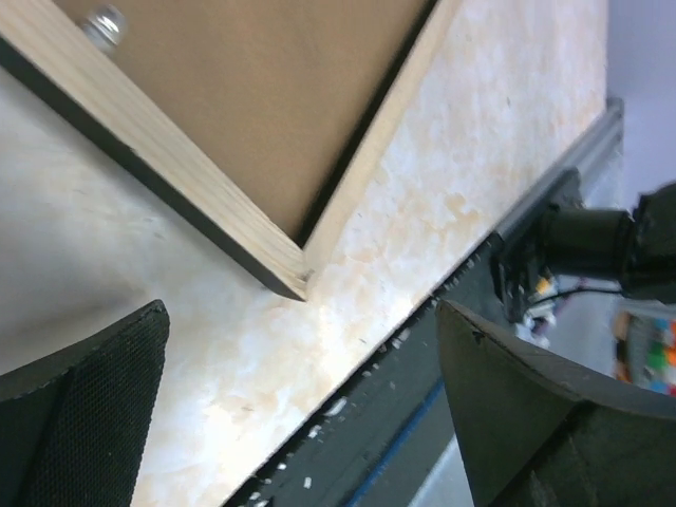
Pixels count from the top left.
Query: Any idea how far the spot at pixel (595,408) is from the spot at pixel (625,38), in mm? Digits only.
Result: 670
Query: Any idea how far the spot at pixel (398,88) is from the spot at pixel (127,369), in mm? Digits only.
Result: 177
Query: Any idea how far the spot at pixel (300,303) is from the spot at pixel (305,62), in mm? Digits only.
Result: 105
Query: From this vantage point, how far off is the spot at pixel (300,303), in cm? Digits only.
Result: 21.1
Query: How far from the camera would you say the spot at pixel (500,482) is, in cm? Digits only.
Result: 10.3
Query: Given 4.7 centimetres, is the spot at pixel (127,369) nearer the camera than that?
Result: no
